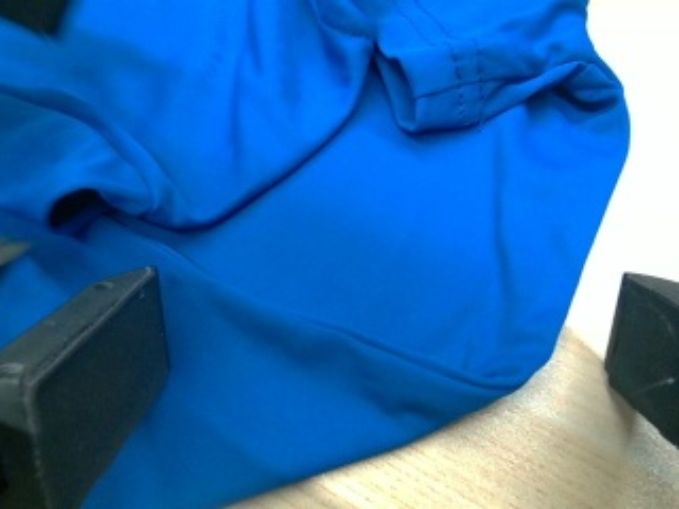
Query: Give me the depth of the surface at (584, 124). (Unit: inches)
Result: 4.7 inches.
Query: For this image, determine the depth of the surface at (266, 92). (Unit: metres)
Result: 0.110 metres.
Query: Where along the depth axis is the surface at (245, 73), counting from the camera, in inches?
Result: 4.5 inches.
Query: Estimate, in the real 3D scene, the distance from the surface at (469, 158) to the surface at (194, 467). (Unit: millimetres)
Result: 93 millimetres.
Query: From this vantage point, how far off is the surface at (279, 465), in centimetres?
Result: 7.5 centimetres.
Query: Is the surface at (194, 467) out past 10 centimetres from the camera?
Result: Nope.
